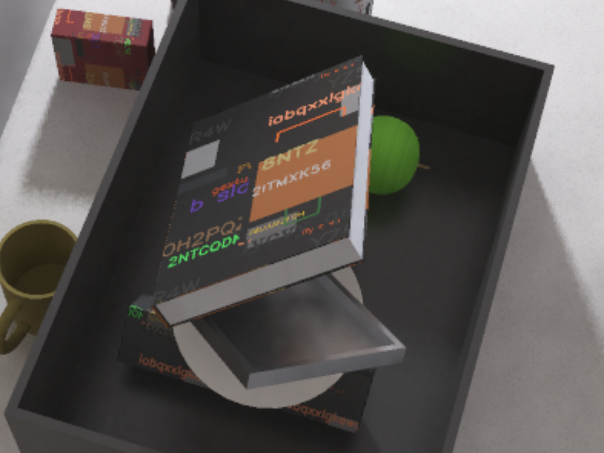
Tell me: the mug at <31, 272> or the book at <271, 195>, which is nearer the camera? -> The book is nearer the lens.
How far from the camera would you say the surface at <85, 39> is in inches? -> Approximately 44.8 in.
How far does the surface at <448, 79> lie from the point of view of this shot in inches? -> It's 44.5 in away.
Q: distance between the book at <271, 195> and the mug at <31, 272> in inches? -> Around 10.4 in.
What distance separates the surface at <395, 200> from the camera in inches? -> The camera is 45.5 in from the surface at <395, 200>.
If you stretched a string from the surface at <85, 39> straight to the surface at <520, 158>, how long would it be in inches? -> 14.6 in
Has the surface at <520, 158> got more than 20 in of space between it and the camera? Yes or no? -> yes
What's the range from the camera to the surface at <506, 54> in inches? -> Its depth is about 42.8 in.
